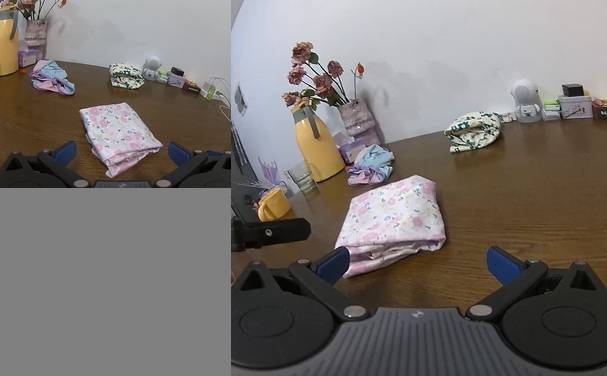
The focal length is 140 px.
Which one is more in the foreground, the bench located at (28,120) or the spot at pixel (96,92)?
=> The bench located at (28,120)
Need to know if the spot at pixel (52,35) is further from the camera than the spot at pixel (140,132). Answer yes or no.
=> Yes
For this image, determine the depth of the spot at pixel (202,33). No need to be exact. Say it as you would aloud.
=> Sixty-nine centimetres
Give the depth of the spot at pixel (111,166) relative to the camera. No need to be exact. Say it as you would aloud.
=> Twenty-one centimetres
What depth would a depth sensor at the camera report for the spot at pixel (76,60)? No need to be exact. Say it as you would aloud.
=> Eighty centimetres
